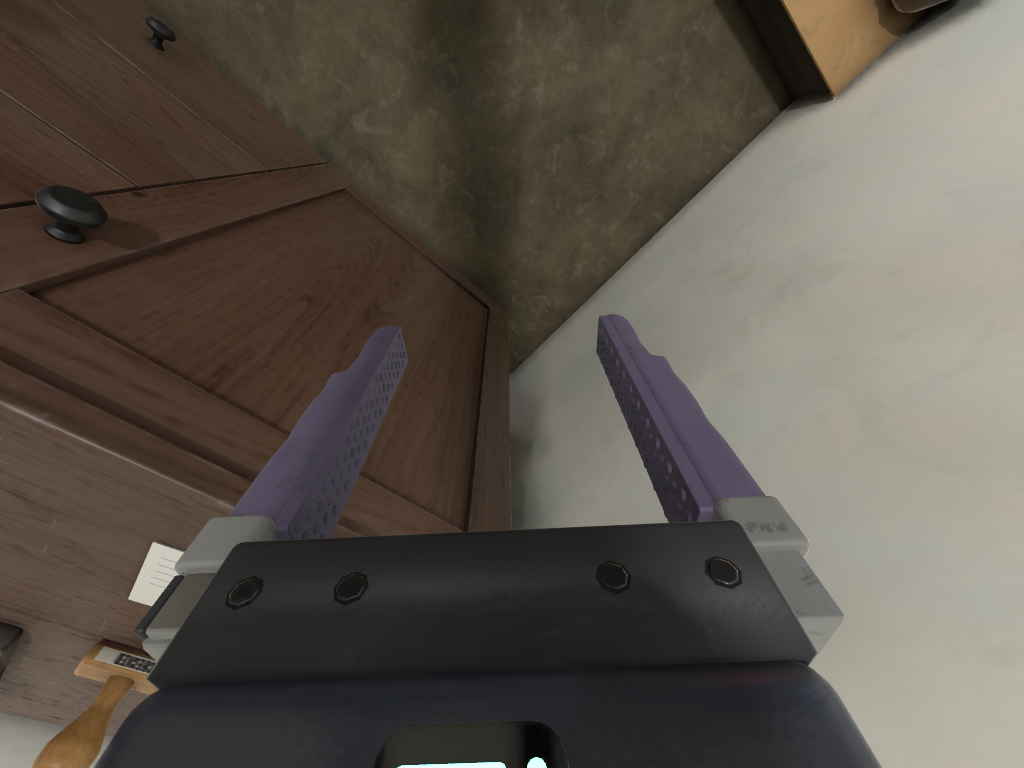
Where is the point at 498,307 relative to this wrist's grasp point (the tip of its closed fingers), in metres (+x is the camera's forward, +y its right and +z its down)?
(0.727, -0.026, -0.154)

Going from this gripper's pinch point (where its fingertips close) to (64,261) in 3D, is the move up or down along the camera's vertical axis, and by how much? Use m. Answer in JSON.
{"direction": "up", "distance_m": 0.064}

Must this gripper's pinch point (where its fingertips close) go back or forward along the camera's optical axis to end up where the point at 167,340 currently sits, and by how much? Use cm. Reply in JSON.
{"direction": "forward", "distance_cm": 12.5}

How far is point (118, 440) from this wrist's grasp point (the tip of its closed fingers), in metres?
0.217

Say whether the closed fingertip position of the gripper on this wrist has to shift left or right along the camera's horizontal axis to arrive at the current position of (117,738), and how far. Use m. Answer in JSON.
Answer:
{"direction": "left", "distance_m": 0.038}

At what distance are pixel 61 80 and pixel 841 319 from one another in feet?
2.706

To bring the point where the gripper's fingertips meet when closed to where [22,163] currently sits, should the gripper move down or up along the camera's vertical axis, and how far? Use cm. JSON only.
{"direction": "up", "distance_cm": 14.6}

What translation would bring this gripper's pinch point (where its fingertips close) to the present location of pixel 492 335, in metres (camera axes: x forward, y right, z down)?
(0.582, -0.032, -0.073)

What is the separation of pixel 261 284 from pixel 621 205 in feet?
2.417

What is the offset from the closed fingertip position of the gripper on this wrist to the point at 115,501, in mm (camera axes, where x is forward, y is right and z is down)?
(58, -221, 86)

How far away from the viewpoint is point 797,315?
469mm

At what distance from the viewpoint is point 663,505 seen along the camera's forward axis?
9.7 cm

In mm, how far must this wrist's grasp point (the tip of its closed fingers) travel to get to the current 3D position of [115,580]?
316

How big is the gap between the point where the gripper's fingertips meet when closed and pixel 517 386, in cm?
83.5

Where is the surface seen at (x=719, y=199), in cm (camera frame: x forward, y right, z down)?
(76.9, 40.4, -35.9)

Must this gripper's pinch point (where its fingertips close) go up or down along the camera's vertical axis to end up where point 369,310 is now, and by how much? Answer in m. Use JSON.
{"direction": "up", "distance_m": 0.077}

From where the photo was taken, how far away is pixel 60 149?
12.98 inches

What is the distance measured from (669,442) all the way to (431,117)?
89.2 cm

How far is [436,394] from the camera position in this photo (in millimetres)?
496

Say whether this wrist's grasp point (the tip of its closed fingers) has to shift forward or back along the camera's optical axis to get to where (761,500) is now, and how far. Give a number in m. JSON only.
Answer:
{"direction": "back", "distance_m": 0.091}
